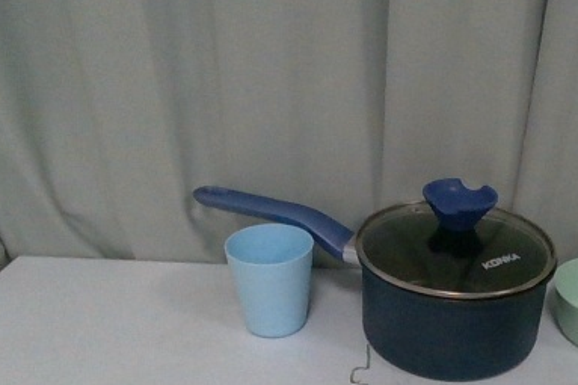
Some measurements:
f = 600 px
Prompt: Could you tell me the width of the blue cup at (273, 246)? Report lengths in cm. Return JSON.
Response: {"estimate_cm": 6.5}

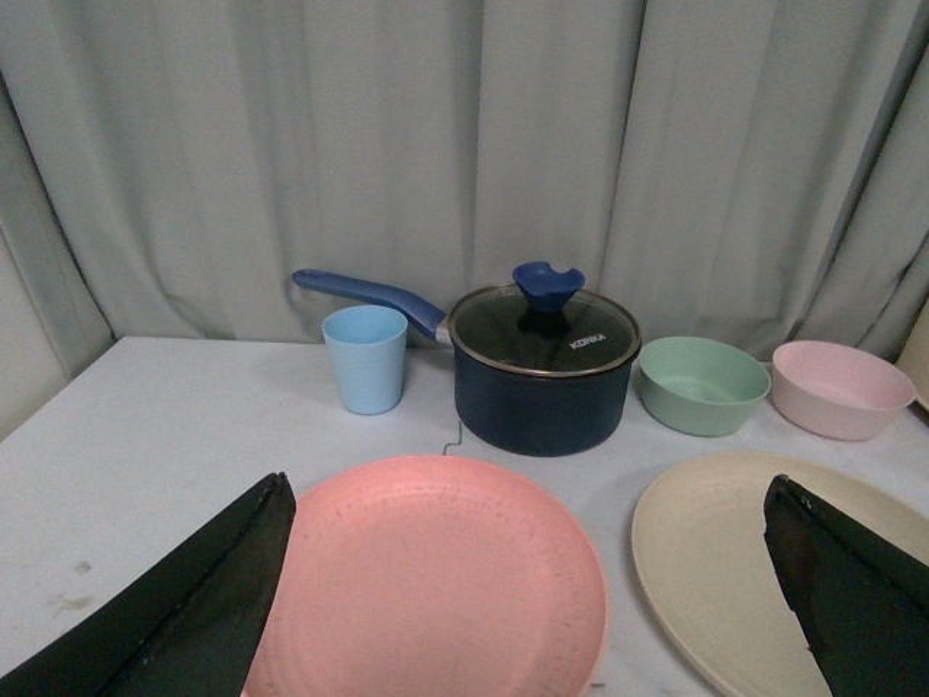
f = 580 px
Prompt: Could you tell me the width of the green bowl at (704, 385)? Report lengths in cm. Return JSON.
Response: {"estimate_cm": 11.8}

